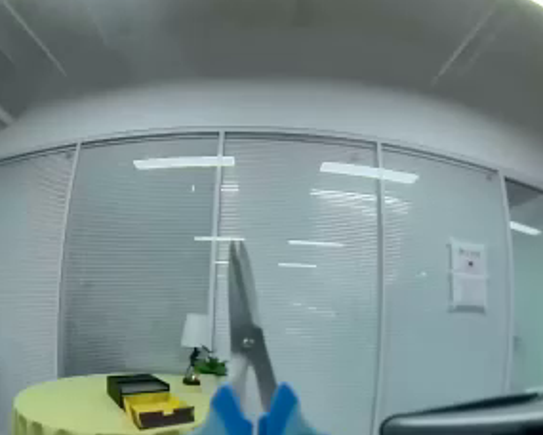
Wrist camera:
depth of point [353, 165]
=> around 208.1cm
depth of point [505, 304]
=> around 184.2cm
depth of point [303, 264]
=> around 180.1cm
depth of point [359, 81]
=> around 236.5cm
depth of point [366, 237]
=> around 190.0cm
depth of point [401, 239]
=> around 191.8cm
